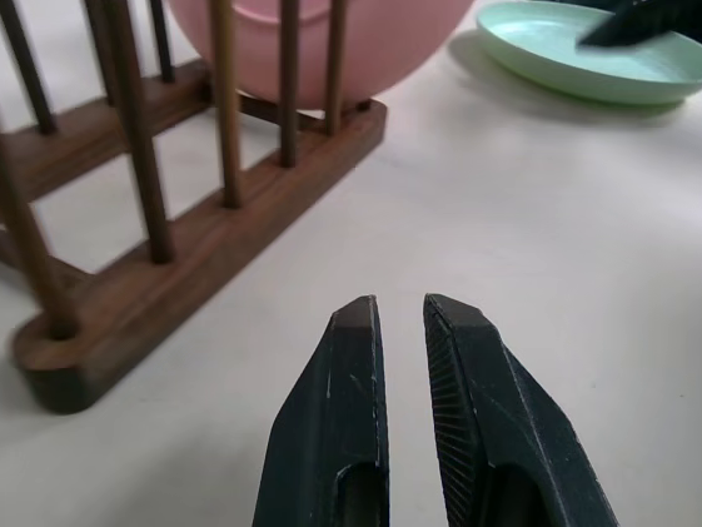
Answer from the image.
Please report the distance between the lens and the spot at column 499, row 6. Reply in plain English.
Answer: Somewhere near 45.1cm.
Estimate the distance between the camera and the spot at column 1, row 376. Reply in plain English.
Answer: 14.6cm or so.
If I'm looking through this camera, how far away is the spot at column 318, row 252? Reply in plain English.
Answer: 20.6cm or so.
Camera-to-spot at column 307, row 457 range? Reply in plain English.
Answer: It's roughly 6.1cm from the lens.
